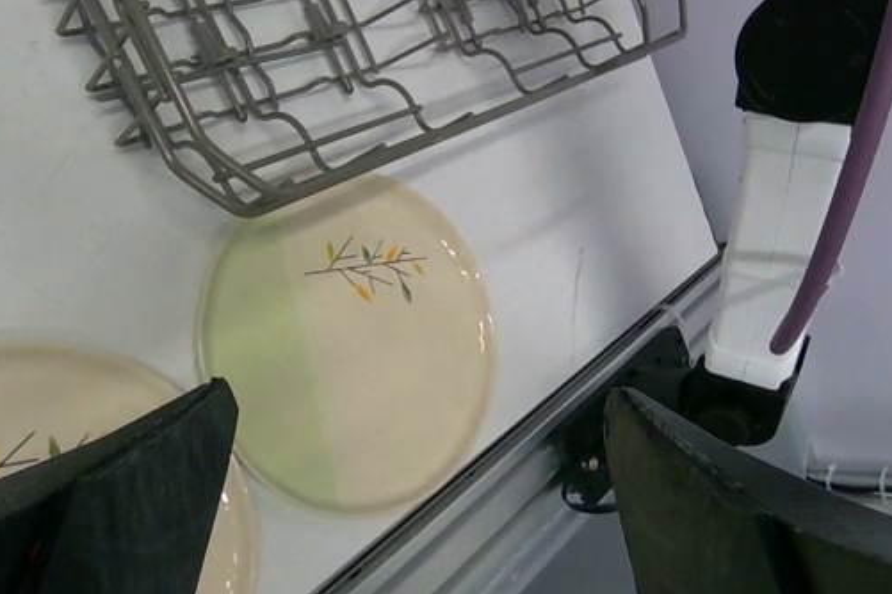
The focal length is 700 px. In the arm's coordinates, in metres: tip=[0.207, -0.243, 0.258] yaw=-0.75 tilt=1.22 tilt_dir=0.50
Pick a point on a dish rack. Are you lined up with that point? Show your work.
Dish rack: at (294, 36)
Going straight down, the gripper lands at: (100, 431)
Offset right in the image: about 0.079 m
Offset up in the image: about 0.241 m
Image right, in the arm's axes = (cos(yaw), sin(yaw)) = (cos(-0.75), sin(-0.75)) = (0.732, -0.682)
Image up, in the arm's axes = (-sin(yaw), cos(yaw)) = (0.682, 0.732)
Move = offset right * image right + offset up * image up = 0.079 * (0.732, -0.682) + 0.241 * (0.682, 0.732) = (0.222, 0.123) m
Goal = tip + move = (0.207, -0.243) + (0.222, 0.123) = (0.429, -0.120) m
Distance to move = sqrt(0.222^2 + 0.123^2) = 0.254 m
Lined up (within 0.02 m)? 0.254 >= 0.02, so no
